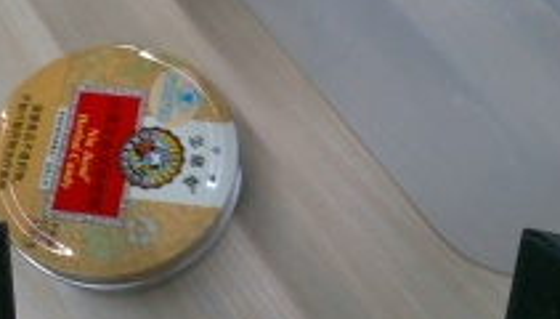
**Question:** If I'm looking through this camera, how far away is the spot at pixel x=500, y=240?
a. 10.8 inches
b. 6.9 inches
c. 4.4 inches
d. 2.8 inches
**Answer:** b

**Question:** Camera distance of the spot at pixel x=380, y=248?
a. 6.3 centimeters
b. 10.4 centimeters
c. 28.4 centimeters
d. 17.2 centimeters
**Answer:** d

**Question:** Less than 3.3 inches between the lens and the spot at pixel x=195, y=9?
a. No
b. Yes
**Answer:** a

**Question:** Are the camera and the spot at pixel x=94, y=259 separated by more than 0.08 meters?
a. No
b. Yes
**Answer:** b

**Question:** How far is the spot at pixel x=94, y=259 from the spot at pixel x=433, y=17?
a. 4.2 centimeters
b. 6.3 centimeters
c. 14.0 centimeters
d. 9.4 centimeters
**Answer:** c

